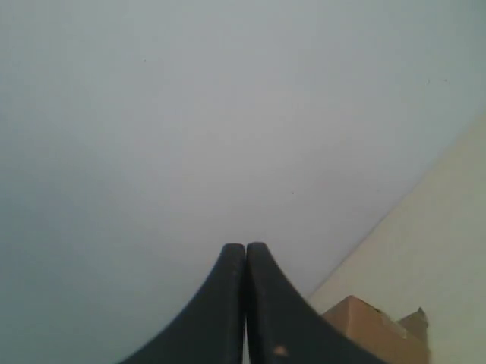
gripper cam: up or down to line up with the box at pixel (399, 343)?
Down

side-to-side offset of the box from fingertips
Right 0.162 m

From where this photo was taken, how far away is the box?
0.388 m

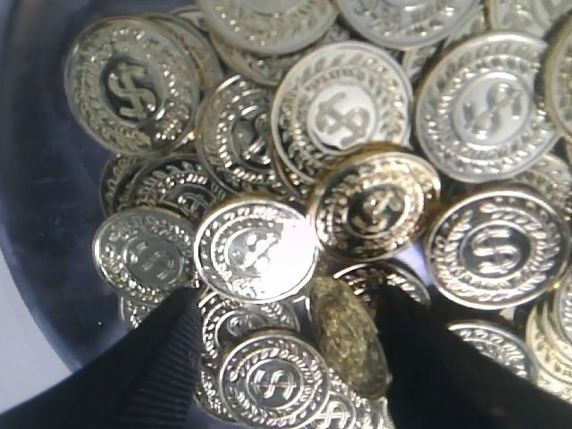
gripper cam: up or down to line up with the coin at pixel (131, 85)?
Up

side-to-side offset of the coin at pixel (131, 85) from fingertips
Left 0.039 m

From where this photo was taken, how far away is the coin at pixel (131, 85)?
0.110 m

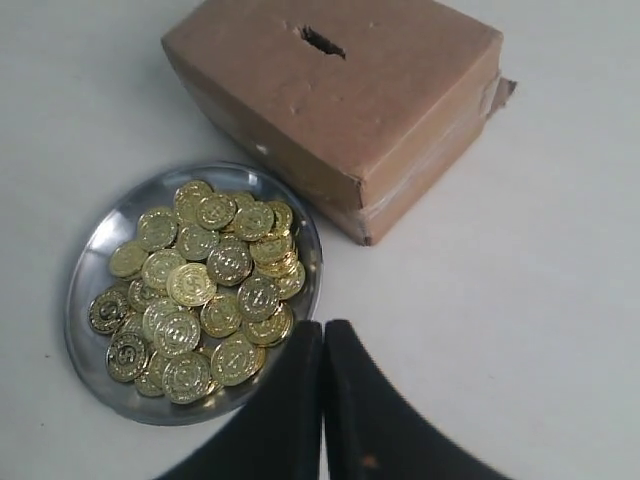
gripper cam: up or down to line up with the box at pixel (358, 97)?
Up

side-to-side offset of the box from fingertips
Right 0.025 m

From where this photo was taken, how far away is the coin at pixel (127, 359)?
0.359 m

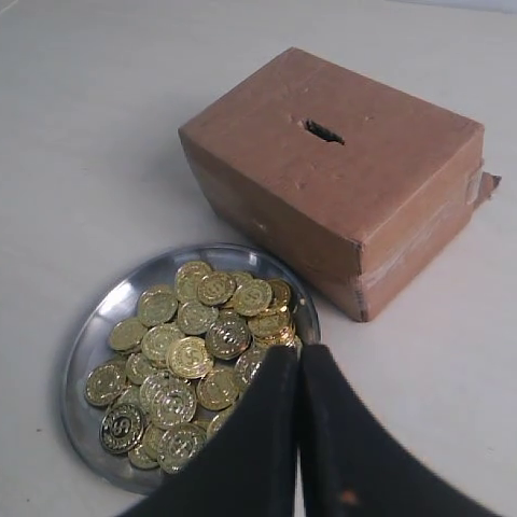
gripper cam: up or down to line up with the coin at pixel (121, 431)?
Down

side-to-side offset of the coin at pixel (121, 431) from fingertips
Left 0.122 m

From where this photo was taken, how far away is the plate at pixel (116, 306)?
0.454 m

